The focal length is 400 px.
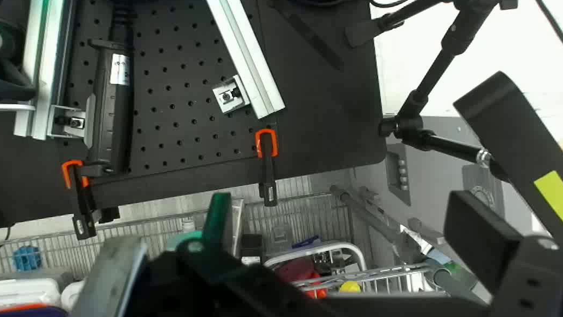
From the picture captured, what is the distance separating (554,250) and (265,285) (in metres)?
0.09

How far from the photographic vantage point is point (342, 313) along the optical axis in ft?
0.28

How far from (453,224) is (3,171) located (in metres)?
0.65

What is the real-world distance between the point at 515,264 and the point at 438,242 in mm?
682

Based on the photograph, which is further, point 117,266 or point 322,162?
point 322,162

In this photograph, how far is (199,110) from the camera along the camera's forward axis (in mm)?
598

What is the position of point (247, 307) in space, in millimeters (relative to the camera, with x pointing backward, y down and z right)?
(-88, 33, -8)

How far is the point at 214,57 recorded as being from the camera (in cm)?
59.3

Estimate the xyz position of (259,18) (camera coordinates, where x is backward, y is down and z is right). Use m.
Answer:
(-0.600, -0.211, -0.033)

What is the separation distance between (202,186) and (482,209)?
51.5 centimetres

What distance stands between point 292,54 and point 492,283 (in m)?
0.52

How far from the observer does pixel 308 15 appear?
60.5cm

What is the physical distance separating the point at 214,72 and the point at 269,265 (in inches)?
27.25

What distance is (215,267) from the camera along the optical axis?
0.351 feet

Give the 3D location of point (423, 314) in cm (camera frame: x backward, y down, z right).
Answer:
(-9.2, 3.6, 3.3)

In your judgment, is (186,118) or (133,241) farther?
(186,118)

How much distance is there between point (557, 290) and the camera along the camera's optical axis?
9.0cm

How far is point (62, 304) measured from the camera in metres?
1.01

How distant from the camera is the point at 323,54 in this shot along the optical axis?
2.010ft

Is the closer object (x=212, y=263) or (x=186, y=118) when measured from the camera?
(x=212, y=263)

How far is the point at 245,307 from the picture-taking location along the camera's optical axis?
0.291ft
